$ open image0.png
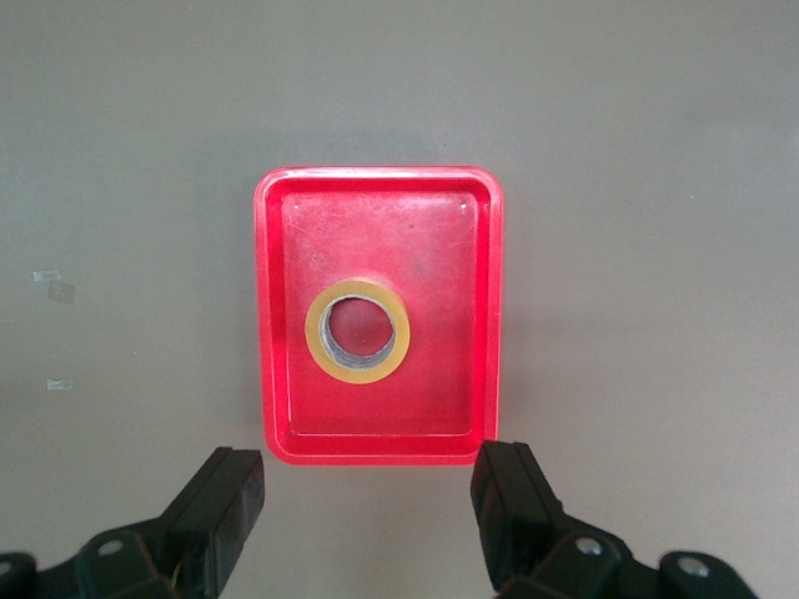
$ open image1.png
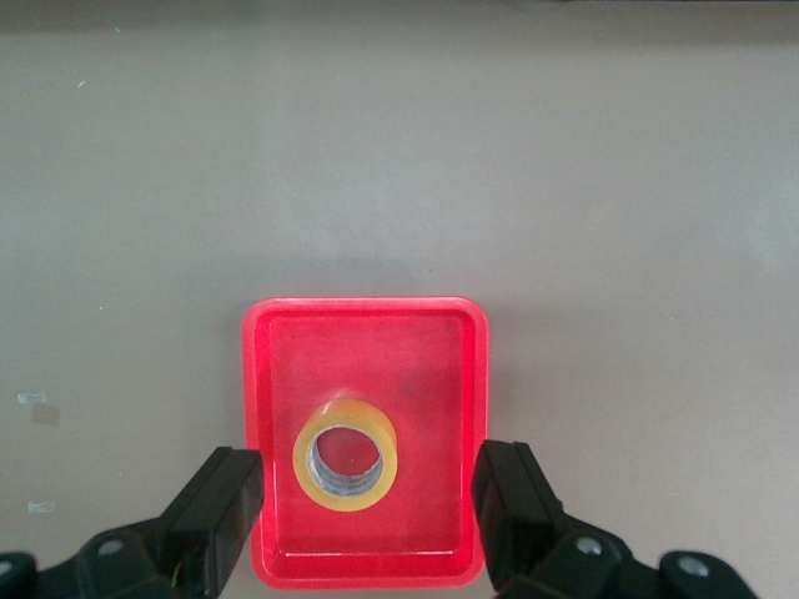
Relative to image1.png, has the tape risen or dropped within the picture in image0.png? Risen.
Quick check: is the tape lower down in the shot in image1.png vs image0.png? Yes.
